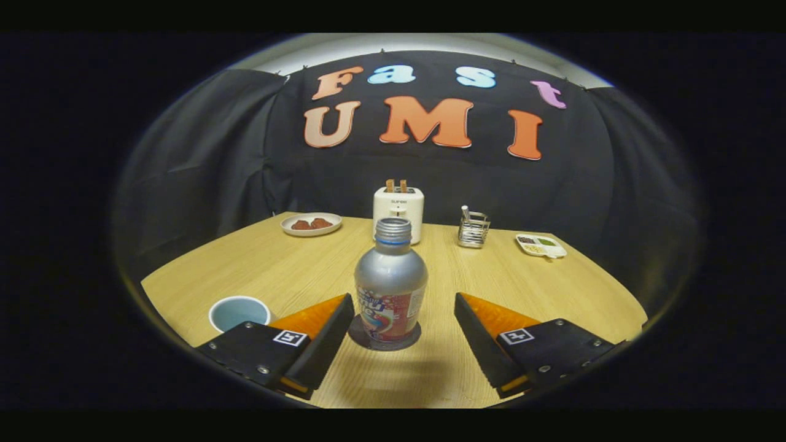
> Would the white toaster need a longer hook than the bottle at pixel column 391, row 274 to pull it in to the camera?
yes
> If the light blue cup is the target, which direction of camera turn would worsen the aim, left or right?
right
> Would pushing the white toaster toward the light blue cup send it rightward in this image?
no
